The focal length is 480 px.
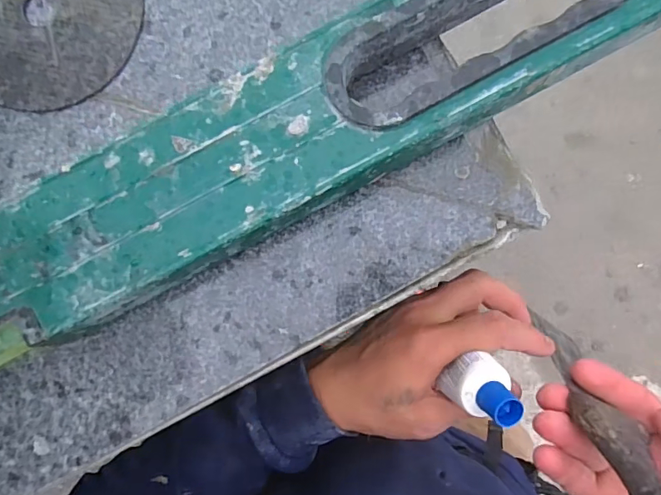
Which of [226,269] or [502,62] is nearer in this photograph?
[502,62]

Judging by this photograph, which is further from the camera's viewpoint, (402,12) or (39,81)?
(39,81)

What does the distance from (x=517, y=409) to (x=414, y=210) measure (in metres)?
0.12

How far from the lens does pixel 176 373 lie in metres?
0.20

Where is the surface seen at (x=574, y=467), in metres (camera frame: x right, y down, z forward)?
(0.133, 0.120, 0.254)

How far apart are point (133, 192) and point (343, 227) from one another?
0.08 meters

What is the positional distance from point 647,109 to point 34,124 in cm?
152.6

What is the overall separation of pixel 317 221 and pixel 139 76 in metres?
0.10

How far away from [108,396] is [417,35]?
7.74 inches

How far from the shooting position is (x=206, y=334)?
0.667 ft

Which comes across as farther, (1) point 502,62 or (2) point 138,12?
(2) point 138,12

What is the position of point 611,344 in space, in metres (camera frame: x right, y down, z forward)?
(0.769, 0.267, 1.296)

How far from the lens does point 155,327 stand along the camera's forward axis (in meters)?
0.20

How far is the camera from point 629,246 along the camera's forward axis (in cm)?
131.5

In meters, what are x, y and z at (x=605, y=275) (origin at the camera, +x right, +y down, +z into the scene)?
(0.759, 0.082, 1.317)

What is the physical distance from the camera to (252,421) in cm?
29.4

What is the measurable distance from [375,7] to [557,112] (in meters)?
1.34

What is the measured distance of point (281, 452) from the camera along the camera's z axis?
294 millimetres

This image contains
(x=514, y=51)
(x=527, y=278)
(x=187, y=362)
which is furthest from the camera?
(x=527, y=278)

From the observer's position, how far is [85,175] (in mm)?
191

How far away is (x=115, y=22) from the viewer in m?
0.22

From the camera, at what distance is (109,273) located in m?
0.19

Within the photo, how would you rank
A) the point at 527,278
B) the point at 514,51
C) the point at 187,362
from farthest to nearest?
the point at 527,278 → the point at 187,362 → the point at 514,51
